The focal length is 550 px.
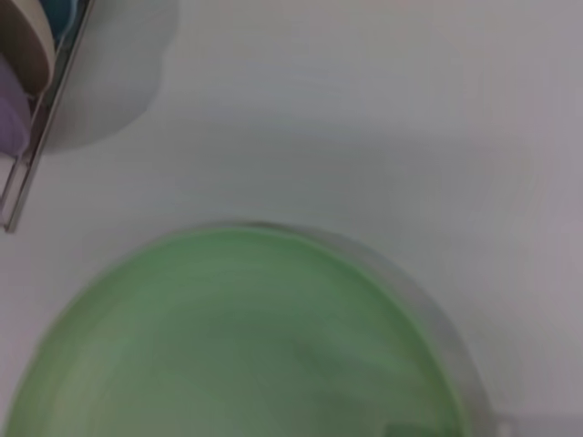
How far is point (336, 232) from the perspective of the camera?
0.255 metres

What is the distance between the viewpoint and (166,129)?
302 mm

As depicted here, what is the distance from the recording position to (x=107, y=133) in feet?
1.028

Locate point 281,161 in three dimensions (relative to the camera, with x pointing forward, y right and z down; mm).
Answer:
(275, -8, -29)

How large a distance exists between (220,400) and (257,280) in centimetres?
5.5

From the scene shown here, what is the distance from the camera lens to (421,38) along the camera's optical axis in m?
0.274

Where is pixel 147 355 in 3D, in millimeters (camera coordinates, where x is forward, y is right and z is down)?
(265, -72, 65)

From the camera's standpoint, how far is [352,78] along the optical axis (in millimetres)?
278

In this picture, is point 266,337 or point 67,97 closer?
point 266,337

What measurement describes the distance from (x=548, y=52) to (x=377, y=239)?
4.55 inches

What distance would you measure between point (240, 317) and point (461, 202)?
11.2cm

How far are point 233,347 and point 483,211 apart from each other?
4.97 inches

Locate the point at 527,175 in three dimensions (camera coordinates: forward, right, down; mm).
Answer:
(238, 98, -19)

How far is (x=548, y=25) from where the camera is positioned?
0.257 metres

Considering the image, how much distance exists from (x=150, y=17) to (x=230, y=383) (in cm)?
21.8

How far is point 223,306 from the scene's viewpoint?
260 mm

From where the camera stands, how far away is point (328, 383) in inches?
9.28

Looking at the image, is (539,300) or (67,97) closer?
(539,300)

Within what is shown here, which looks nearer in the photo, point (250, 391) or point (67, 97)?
point (250, 391)

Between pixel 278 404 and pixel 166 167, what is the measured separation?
13.6 cm

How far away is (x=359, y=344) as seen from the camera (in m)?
0.236
